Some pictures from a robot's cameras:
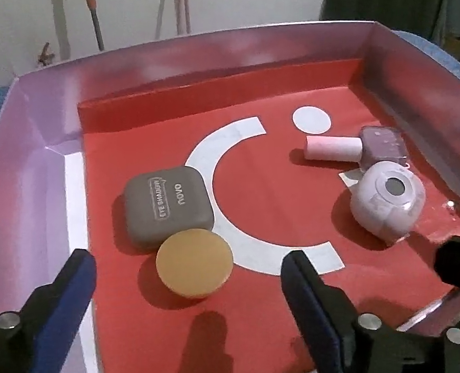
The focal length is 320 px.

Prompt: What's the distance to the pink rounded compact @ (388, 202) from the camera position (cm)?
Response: Close to 18 centimetres.

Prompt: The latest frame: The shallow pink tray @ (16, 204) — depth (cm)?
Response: The shallow pink tray @ (16, 204) sits about 15 centimetres away.

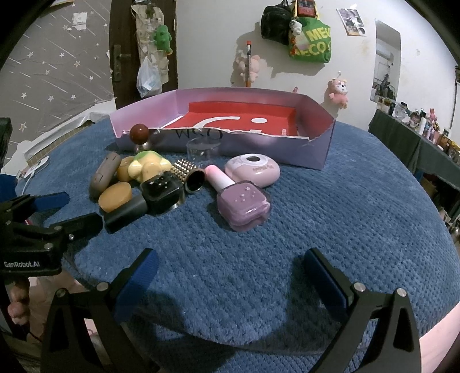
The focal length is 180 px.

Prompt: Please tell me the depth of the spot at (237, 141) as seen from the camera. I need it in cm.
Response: Depth: 19 centimetres.

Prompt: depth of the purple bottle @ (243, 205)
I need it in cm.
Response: Close to 13 centimetres.

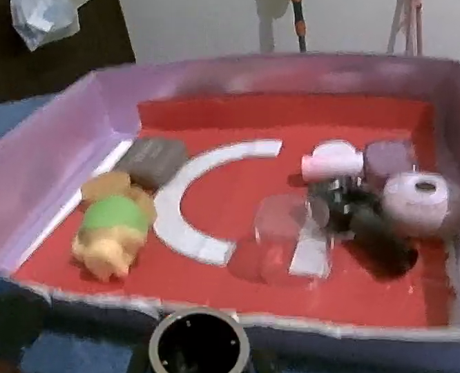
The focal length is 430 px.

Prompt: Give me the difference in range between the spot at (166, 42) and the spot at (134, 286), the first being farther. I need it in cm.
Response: Around 137 centimetres, I think.

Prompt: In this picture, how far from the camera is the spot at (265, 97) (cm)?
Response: Roughly 34 centimetres from the viewpoint.

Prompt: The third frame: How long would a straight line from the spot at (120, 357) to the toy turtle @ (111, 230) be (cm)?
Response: approx 7 centimetres

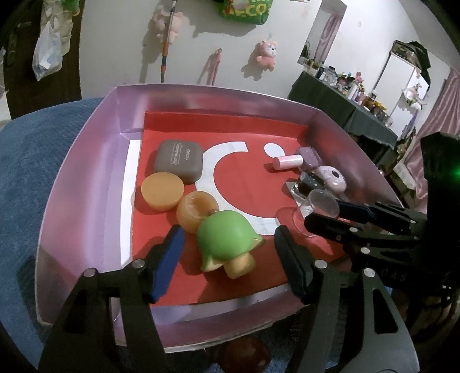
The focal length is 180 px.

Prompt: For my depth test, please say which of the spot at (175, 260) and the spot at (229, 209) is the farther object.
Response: I think the spot at (229, 209).

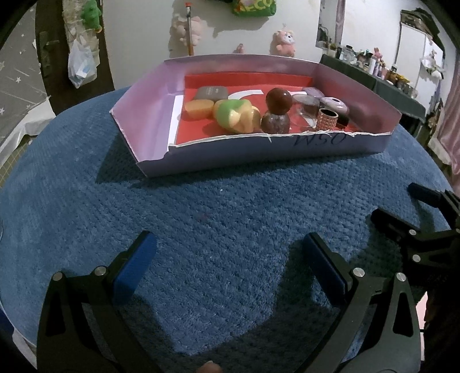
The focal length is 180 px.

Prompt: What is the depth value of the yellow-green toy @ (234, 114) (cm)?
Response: 16 centimetres or so.

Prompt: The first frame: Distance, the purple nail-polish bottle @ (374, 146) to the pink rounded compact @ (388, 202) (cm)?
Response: About 5 centimetres, straight-line.

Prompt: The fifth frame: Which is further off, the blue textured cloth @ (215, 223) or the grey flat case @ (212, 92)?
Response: That would be the grey flat case.

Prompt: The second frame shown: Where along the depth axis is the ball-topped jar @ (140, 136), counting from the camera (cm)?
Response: 19 centimetres, roughly.

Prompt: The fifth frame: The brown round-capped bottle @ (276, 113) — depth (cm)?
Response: Looks like 16 centimetres.

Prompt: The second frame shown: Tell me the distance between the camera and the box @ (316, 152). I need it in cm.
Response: The box @ (316, 152) sits about 18 centimetres away.

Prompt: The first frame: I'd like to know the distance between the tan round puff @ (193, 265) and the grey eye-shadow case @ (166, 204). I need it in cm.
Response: About 4 centimetres, straight-line.

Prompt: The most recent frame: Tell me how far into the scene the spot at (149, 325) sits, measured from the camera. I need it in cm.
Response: That's 7 centimetres.

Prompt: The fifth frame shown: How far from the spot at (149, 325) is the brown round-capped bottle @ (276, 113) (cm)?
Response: ~20 centimetres

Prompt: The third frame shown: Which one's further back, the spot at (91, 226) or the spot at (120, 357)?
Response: The spot at (91, 226) is the farther one.

